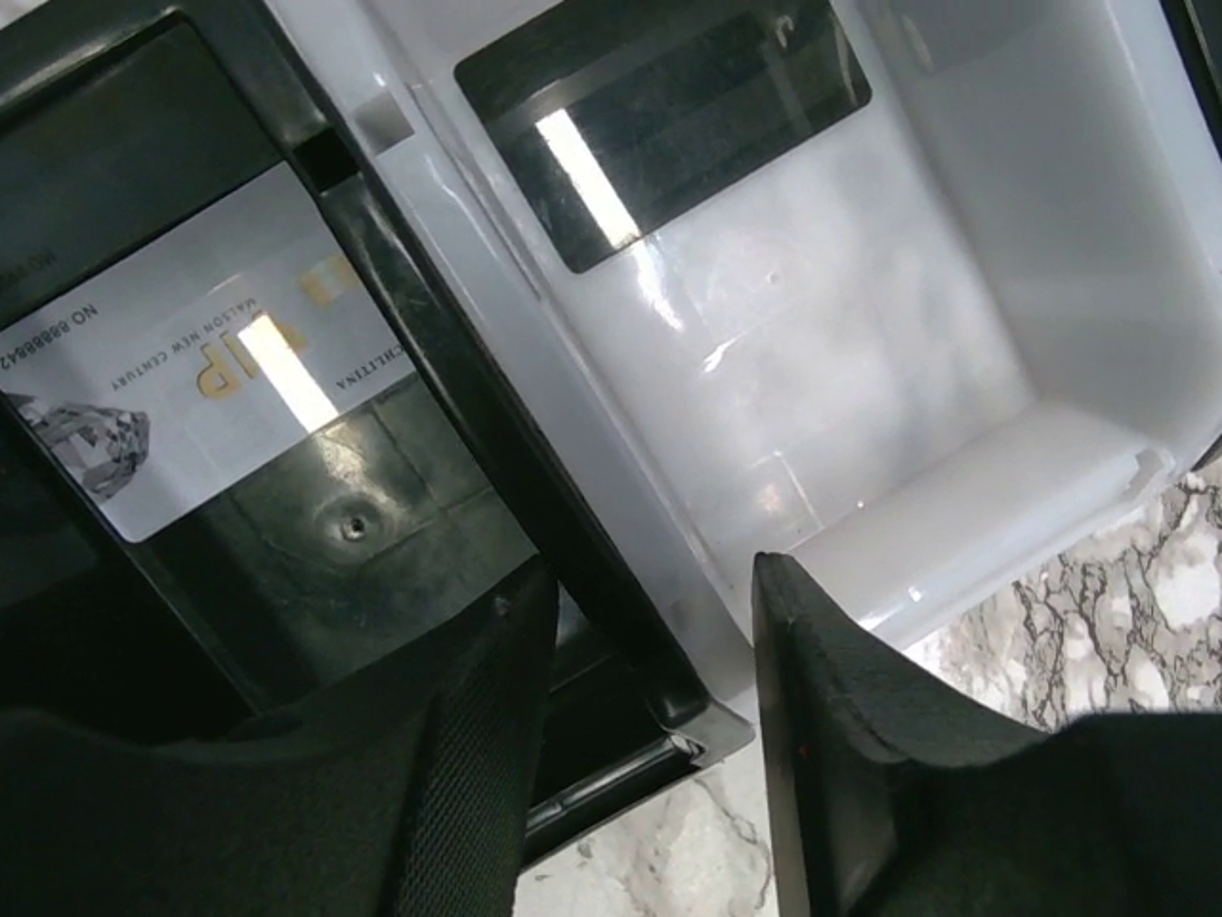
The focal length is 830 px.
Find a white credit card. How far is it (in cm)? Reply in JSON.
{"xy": [218, 344], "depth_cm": 19.6}
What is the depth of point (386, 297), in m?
0.125
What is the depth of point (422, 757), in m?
0.069
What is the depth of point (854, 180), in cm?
20.6
